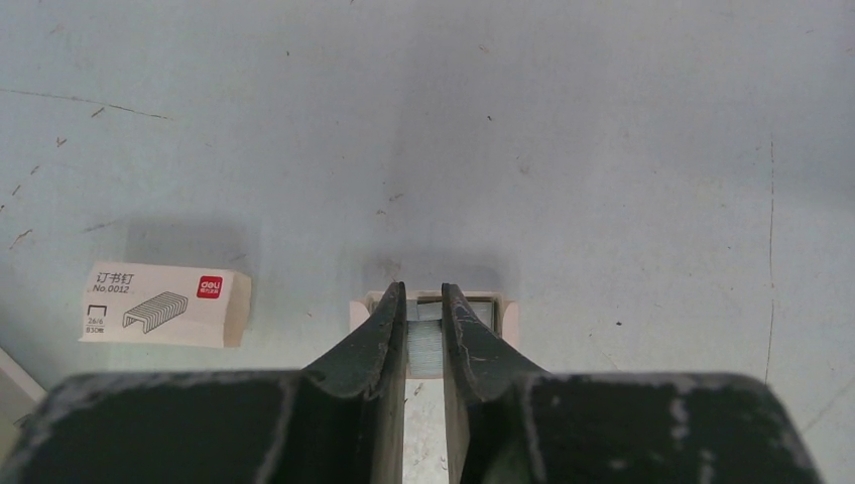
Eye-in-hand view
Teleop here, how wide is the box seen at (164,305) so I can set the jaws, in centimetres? 2.8 centimetres.
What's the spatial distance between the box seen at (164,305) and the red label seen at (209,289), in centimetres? 1.6 centimetres.
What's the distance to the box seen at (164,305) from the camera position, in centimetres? 15.8 centimetres.
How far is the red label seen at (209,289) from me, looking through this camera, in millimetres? 161 millimetres.
